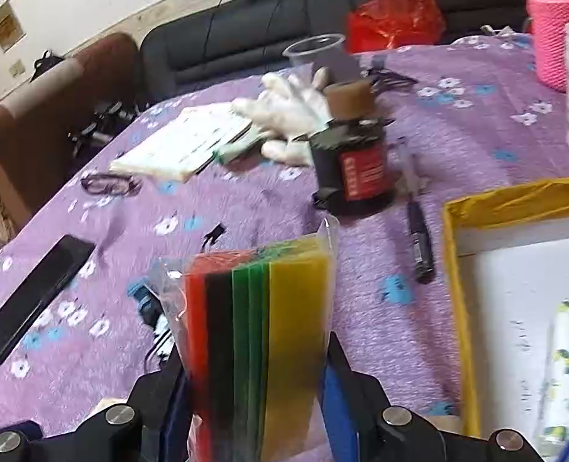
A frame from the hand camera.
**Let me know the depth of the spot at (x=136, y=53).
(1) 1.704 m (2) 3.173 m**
1

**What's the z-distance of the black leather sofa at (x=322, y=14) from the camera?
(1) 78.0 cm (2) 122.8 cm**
2

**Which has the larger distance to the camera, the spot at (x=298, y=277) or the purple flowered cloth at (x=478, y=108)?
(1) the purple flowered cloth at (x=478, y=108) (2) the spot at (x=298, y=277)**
1

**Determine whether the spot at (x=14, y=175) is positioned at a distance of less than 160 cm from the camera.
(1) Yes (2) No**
1

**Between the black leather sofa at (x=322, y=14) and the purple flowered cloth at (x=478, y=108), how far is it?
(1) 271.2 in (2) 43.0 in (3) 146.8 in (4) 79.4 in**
2

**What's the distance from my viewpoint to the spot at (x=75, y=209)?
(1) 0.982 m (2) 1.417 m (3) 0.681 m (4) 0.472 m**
4

